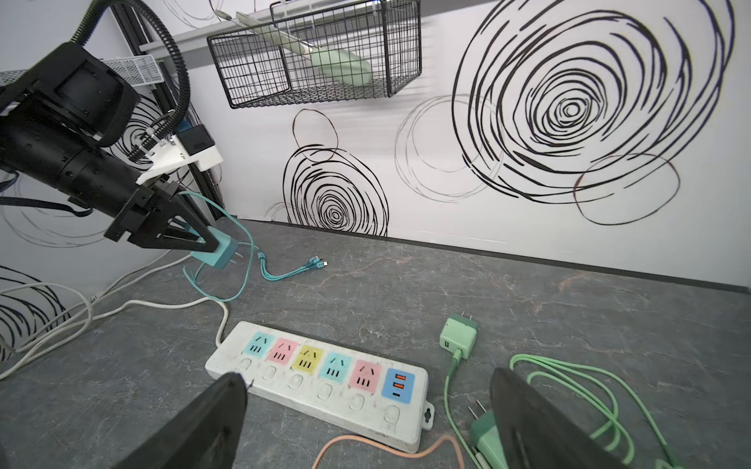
**Question:** real length of the white power strip at (356, 389) (centimetres)? Round it. Use a full sentence.
**Answer:** The estimate for the length of the white power strip at (356, 389) is 31 cm.

**Question:** Which object, the teal plug at (217, 258) or the white power strip at (356, 389), has more distance to the camera? Use a full sentence.
**Answer:** Comparing the teal plug at (217, 258) with the white power strip at (356, 389), the object at greater depth is the teal plug.

